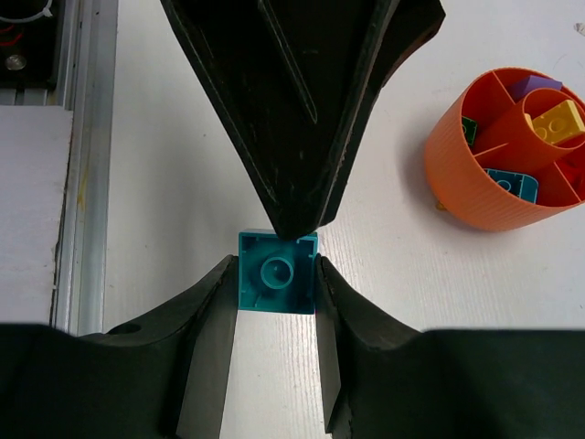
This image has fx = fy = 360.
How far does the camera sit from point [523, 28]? 20.0 inches
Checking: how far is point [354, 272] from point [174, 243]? 7.1 inches
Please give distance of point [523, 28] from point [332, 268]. 22.7 inches
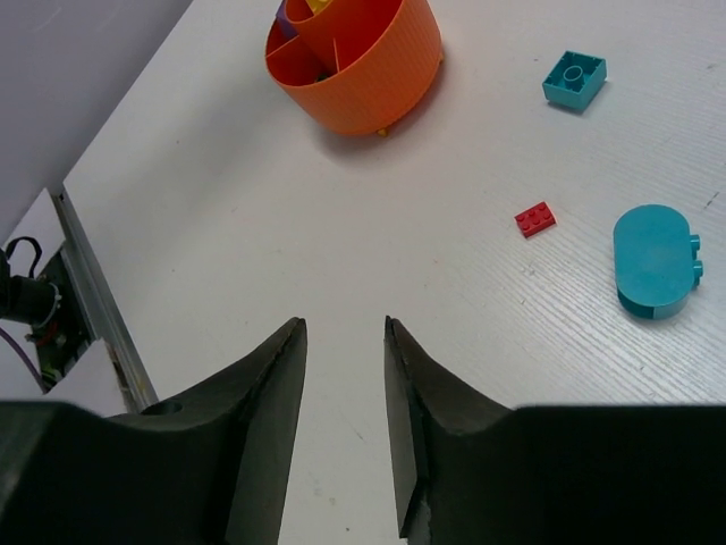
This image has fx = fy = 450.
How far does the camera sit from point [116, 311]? 22.8 inches
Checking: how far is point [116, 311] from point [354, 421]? 15.6 inches
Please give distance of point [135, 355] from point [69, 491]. 22.1 inches
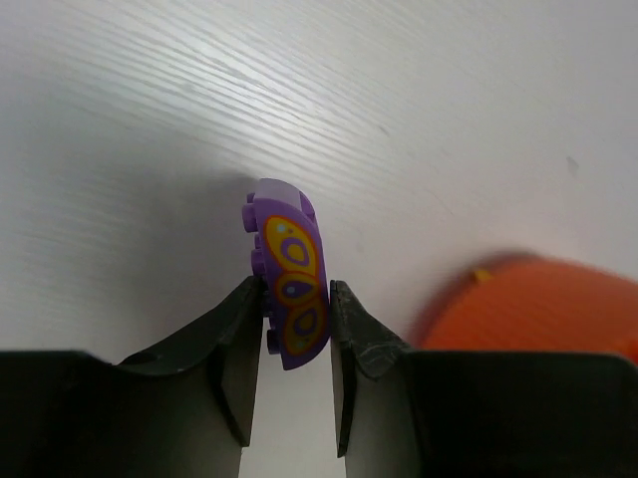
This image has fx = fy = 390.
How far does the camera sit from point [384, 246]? 8.2 inches
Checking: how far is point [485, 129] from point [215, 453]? 7.8 inches
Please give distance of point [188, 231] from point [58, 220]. 2.1 inches
